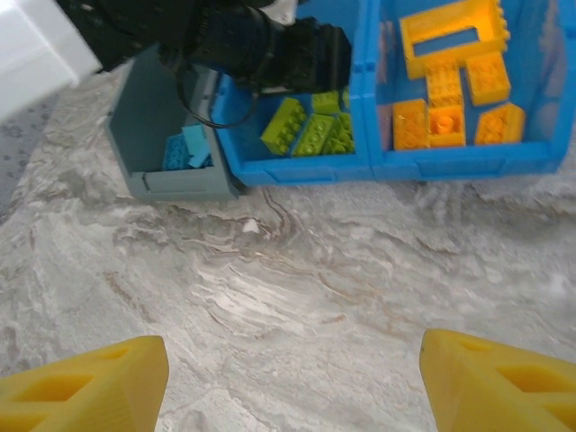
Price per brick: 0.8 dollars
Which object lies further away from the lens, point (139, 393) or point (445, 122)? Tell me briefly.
Looks like point (445, 122).
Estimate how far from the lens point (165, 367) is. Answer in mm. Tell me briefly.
Roughly 95 millimeters from the viewpoint.
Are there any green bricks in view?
Yes, there are.
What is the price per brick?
0.8 dollars
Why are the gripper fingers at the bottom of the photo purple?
They aren't purple; they're yellow.
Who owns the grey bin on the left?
The photo can't tell me who owns the grey bin.
